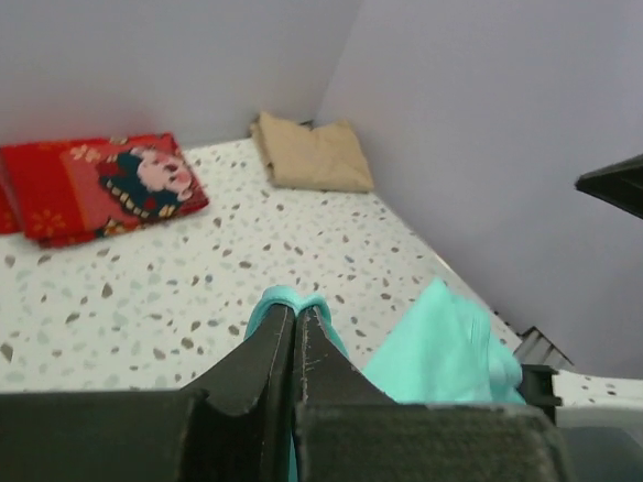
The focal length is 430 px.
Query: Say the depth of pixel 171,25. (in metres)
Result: 0.696 metres
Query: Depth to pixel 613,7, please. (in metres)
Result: 0.646 metres
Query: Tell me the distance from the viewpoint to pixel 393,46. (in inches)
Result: 36.5 inches
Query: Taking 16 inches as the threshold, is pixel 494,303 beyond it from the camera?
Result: yes
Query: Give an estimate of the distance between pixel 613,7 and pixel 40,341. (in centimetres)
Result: 94.0 centimetres
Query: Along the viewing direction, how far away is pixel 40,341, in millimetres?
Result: 531 millimetres
